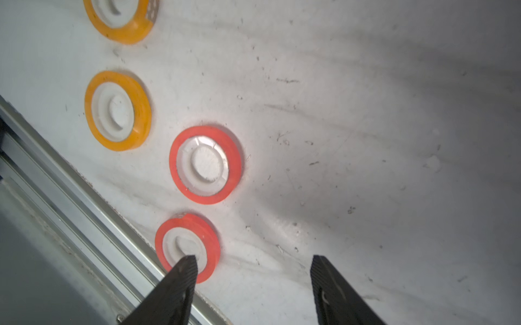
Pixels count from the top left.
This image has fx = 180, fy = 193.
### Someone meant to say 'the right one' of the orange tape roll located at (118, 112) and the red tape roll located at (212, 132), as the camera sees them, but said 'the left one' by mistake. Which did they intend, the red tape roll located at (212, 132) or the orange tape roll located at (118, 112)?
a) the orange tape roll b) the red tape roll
b

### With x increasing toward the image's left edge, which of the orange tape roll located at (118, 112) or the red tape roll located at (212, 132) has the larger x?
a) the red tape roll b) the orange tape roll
b

